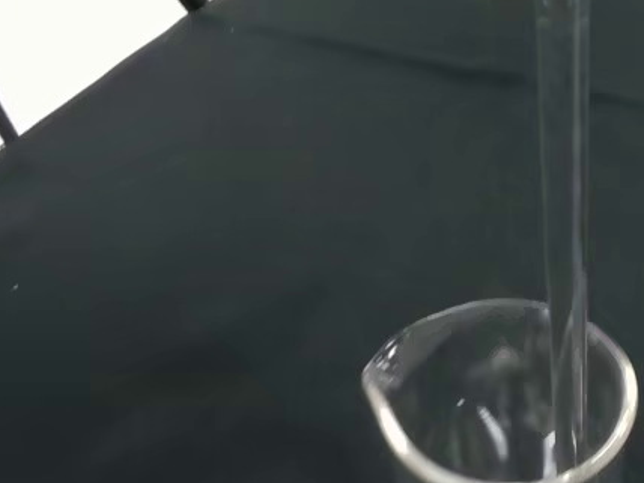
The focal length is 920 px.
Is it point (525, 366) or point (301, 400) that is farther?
point (301, 400)

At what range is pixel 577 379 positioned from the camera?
0.257 metres

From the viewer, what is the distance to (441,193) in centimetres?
45.4

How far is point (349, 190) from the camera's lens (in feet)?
1.535

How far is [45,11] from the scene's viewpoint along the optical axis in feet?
7.704

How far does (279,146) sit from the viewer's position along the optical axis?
507mm

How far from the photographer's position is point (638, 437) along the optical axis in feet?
1.081

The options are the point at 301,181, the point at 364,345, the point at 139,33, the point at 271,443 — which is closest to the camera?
the point at 271,443

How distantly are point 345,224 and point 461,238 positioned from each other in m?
0.058

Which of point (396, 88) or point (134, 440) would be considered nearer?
point (134, 440)

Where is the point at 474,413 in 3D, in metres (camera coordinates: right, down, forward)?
(0.047, 0.053, 0.278)

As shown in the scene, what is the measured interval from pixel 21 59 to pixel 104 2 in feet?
0.894

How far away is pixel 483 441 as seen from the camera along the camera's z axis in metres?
0.281

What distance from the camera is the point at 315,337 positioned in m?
0.395

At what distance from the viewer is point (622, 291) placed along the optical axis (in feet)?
1.264

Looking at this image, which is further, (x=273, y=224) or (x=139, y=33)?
(x=139, y=33)

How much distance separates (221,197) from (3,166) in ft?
0.451

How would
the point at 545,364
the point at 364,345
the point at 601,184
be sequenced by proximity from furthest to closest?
the point at 601,184, the point at 364,345, the point at 545,364

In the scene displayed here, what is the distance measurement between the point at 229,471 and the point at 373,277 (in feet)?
0.375

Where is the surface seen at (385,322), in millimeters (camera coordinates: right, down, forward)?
(28, 35, 395)

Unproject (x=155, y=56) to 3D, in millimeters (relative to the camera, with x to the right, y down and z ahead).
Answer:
(-105, -117, 603)

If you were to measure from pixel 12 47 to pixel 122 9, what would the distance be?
267 millimetres

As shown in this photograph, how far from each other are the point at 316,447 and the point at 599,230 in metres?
0.167
